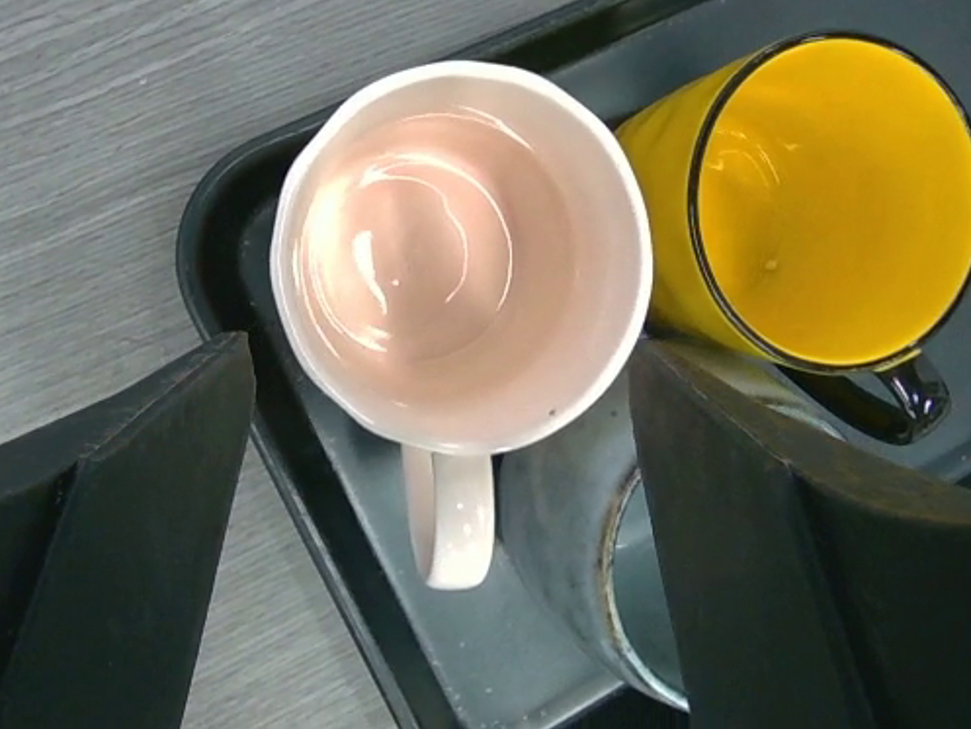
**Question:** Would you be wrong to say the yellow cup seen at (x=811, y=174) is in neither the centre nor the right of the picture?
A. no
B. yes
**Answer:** B.

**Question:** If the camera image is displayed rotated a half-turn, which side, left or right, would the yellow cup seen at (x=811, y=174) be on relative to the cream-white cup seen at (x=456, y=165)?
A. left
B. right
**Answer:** A.

